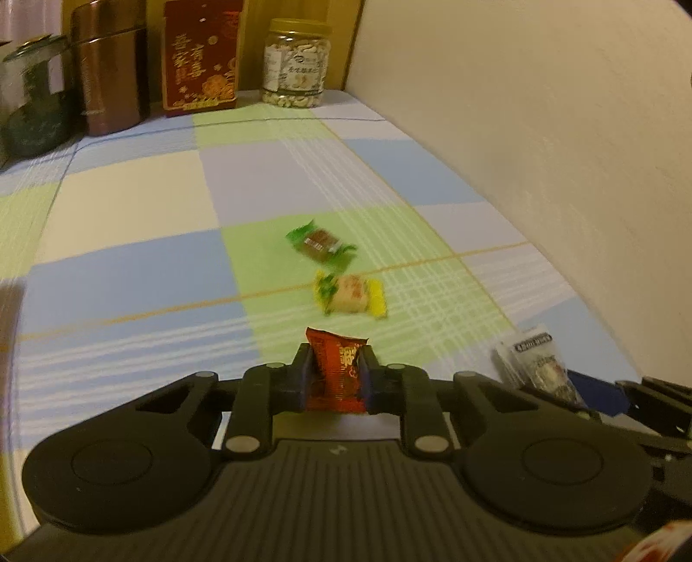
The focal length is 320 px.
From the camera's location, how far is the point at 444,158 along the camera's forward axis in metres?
0.40

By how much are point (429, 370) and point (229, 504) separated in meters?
0.16

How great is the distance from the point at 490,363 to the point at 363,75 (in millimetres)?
520

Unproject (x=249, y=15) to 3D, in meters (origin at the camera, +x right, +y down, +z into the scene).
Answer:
(-0.137, -0.409, 0.377)

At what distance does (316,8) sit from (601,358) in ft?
2.04

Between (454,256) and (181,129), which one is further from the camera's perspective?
(181,129)

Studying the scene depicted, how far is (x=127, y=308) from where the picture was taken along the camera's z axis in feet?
0.57

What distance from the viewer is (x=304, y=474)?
0.05m

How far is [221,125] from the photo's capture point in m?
0.37

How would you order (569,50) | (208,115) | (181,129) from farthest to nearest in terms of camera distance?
(208,115), (181,129), (569,50)

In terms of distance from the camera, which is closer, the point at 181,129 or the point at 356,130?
the point at 181,129

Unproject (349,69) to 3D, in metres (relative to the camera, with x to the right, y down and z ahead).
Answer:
(0.024, -0.390, 0.530)

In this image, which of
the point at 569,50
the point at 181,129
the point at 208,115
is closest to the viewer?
the point at 569,50

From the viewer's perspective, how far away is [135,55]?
0.929 feet

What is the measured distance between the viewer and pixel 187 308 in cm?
18.2

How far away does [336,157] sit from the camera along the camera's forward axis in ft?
1.14

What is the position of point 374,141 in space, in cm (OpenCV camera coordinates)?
(5.0, -17.4, 39.9)

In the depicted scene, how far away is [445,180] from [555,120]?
0.15 m

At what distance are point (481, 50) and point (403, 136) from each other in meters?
0.18

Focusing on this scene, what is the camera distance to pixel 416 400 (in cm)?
8.0

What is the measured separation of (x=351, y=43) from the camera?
0.49 meters

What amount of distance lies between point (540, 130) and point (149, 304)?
379 mm

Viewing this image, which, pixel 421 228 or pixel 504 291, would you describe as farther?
pixel 421 228
